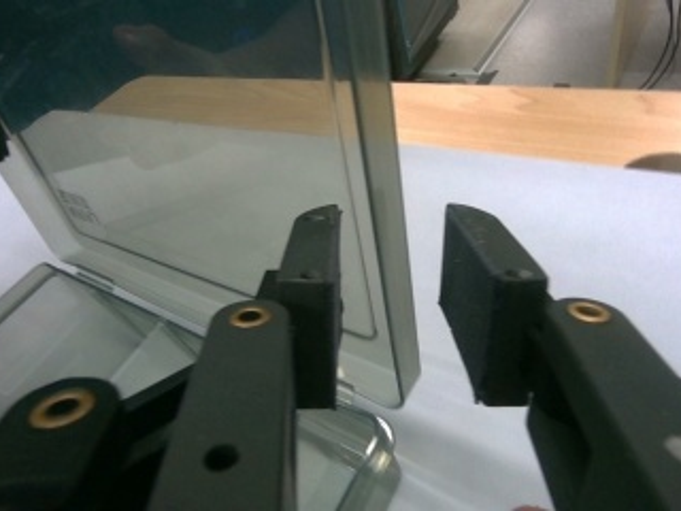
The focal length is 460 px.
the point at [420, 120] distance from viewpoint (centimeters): 33.2
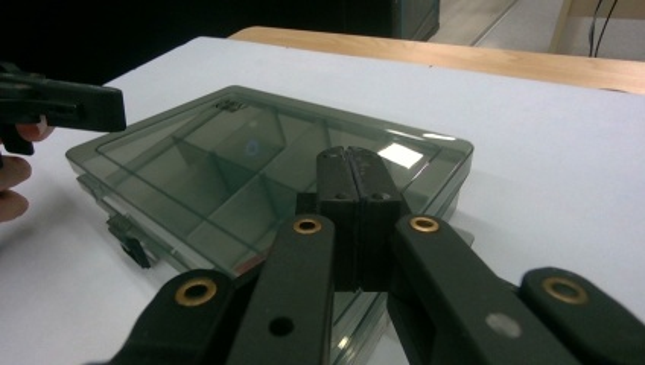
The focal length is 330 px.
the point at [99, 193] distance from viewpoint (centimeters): 20.8
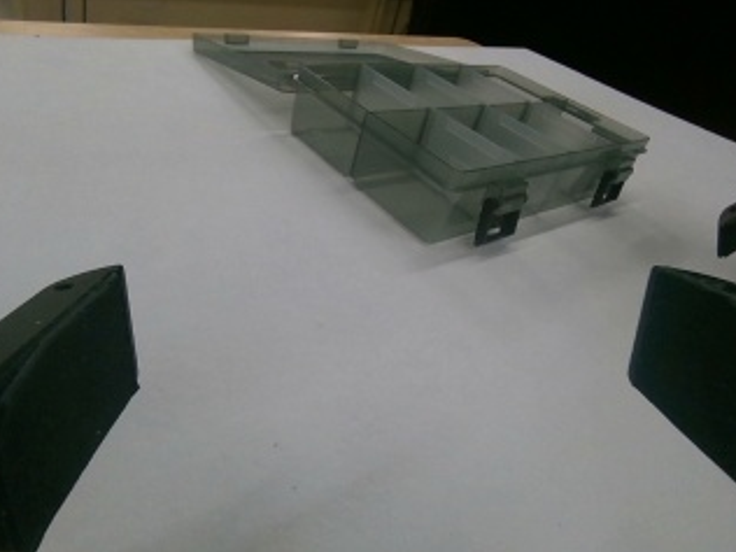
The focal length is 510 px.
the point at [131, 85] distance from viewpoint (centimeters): 30.6
